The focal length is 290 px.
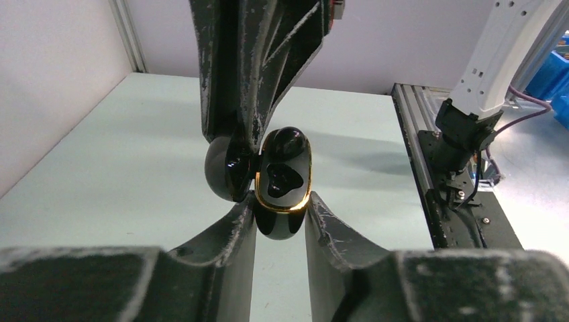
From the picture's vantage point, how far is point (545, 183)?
54.8cm

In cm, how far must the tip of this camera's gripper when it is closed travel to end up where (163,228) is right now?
36.2

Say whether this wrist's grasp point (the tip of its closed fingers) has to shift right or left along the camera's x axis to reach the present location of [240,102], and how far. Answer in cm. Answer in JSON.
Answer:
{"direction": "left", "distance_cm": 1.8}

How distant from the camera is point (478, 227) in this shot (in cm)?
46.4

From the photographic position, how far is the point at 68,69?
1.925 feet

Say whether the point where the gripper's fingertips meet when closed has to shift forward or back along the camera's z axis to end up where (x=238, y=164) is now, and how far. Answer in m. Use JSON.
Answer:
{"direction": "back", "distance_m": 0.031}

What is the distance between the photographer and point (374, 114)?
0.691 meters

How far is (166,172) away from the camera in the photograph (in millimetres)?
529

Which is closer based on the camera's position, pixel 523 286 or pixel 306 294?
pixel 523 286

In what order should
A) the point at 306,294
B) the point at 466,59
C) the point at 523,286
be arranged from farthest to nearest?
the point at 466,59, the point at 306,294, the point at 523,286

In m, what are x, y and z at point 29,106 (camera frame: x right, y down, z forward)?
(-0.460, -0.099, 0.511)

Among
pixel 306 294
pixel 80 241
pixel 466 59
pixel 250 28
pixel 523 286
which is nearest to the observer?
pixel 523 286

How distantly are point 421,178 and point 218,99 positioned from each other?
0.513m

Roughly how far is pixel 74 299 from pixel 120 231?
47.7cm

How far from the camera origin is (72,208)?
0.465 m

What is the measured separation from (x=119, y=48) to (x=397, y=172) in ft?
2.433

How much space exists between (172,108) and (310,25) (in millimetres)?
595

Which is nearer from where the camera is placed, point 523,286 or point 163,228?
point 523,286

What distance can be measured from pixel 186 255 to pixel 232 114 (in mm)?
70

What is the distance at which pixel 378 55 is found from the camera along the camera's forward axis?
743 millimetres

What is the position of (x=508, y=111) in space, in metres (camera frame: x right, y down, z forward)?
(0.555, -0.126, 0.713)

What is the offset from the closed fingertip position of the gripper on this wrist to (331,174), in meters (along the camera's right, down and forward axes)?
(0.085, 0.005, 0.395)

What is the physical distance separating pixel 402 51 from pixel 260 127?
0.723 m

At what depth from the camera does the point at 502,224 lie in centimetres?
47.0

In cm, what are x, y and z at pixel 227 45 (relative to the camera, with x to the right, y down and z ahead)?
(-2.4, -4.6, 11.5)

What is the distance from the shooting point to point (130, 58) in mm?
790

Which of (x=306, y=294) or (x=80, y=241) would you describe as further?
(x=80, y=241)
